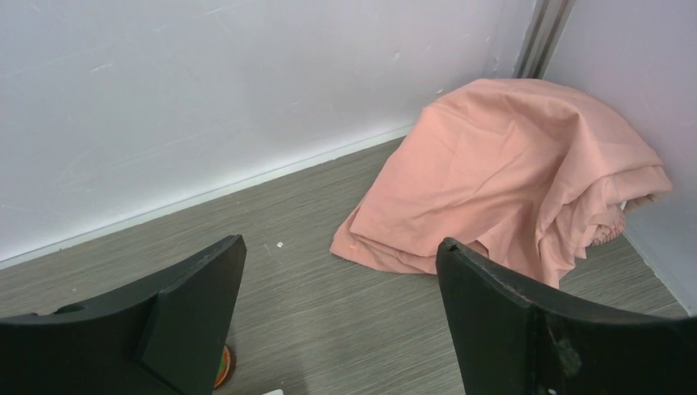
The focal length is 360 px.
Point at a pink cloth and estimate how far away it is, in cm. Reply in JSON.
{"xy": [516, 166], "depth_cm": 38.4}
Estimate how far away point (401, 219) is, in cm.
39.6
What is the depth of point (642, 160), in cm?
33.7
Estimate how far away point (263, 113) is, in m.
0.454
